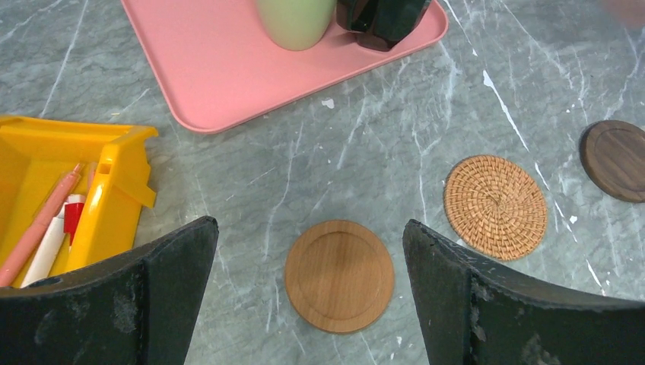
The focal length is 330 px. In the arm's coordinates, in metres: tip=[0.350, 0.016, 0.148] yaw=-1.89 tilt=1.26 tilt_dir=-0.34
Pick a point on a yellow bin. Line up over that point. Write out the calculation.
Yellow bin: pixel (46, 146)
Going straight down, the gripper lands at: (303, 261)
Gap right in the image ≈ -0.207 m
Gap up in the image ≈ 0.081 m
Image right, in the arm's axes = (cos(yaw), sin(yaw)) = (cos(-1.89), sin(-1.89)) = (-0.314, -0.949)
Image up, in the arm's axes = (-sin(yaw), cos(yaw)) = (0.949, -0.314)
Move = gap right × image right + gap up × image up = -0.207 × (-0.314, -0.949) + 0.081 × (0.949, -0.314) = (0.142, 0.171) m
Goal = tip + move = (0.350, 0.016) + (0.142, 0.171) = (0.492, 0.187) m
Distance to move = √(0.142² + 0.171²) = 0.222 m
Lined up already (within 0.02 m)? 0.222 ≥ 0.02, so no
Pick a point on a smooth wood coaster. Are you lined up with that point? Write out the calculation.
Smooth wood coaster: pixel (339, 270)
Going straight down, the gripper lands at: (303, 261)
Gap right in the image ≈ 0.029 m
Gap up in the image ≈ -0.006 m
Image right, in the arm's axes = (cos(yaw), sin(yaw)) = (cos(-1.89), sin(-1.89)) = (-0.314, -0.949)
Image up, in the arm's axes = (-sin(yaw), cos(yaw)) = (0.949, -0.314)
Move = gap right × image right + gap up × image up = 0.029 × (-0.314, -0.949) + (-0.006) × (0.949, -0.314) = (-0.015, -0.026) m
Goal = tip + move = (0.350, 0.016) + (-0.015, -0.026) = (0.335, -0.010) m
Distance to move = √((-0.015)² + (-0.026)²) = 0.030 m
Lined up (within 0.02 m)? 0.030 ≥ 0.02, so no
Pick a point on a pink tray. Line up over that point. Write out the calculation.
Pink tray: pixel (229, 76)
Going straight down, the gripper lands at: (303, 261)
Gap right in the image ≈ -0.079 m
Gap up in the image ≈ 0.177 m
Image right, in the arm's axes = (cos(yaw), sin(yaw)) = (cos(-1.89), sin(-1.89)) = (-0.314, -0.949)
Image up, in the arm's axes = (-sin(yaw), cos(yaw)) = (0.949, -0.314)
Move = gap right × image right + gap up × image up = -0.079 × (-0.314, -0.949) + 0.177 × (0.949, -0.314) = (0.193, 0.019) m
Goal = tip + move = (0.350, 0.016) + (0.193, 0.019) = (0.543, 0.035) m
Distance to move = √(0.193² + 0.019²) = 0.194 m
Lined up already (within 0.02 m)? 0.194 ≥ 0.02, so no
